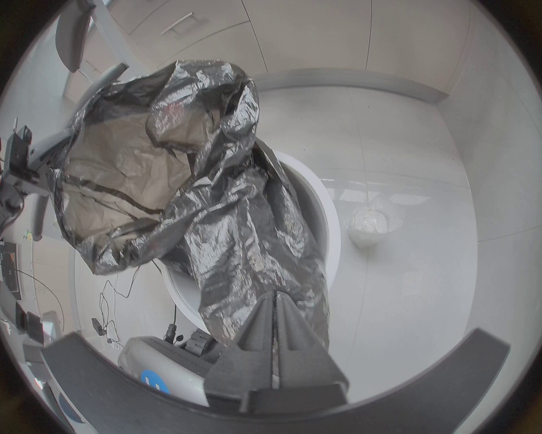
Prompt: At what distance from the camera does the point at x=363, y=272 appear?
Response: Roughly 12 inches

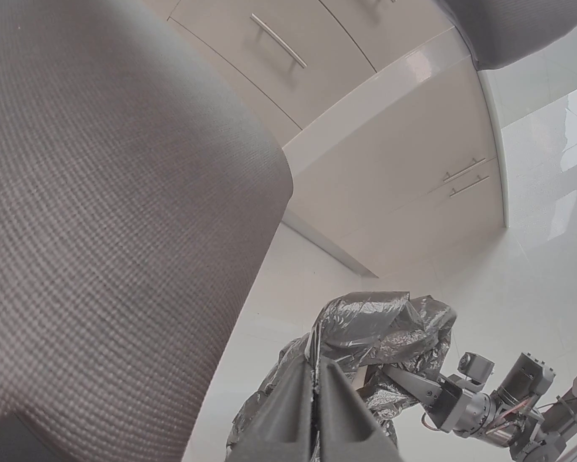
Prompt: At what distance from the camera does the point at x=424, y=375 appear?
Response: Roughly 8 inches

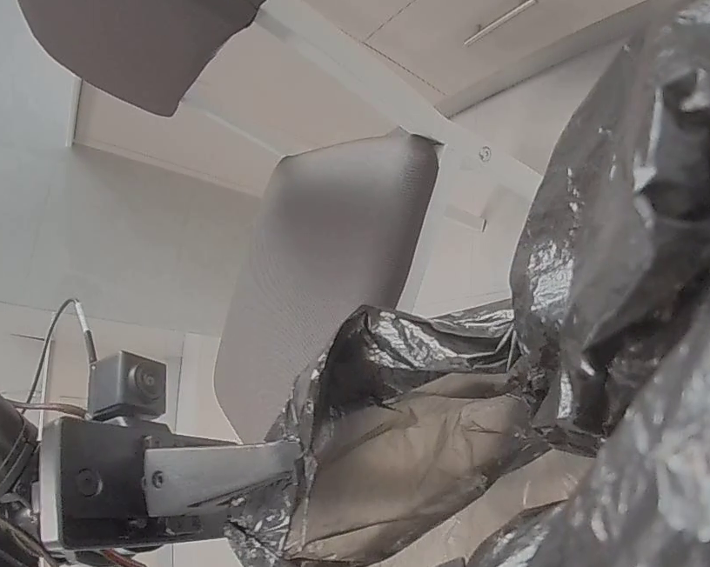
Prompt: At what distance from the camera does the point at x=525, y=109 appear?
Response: Roughly 34 inches

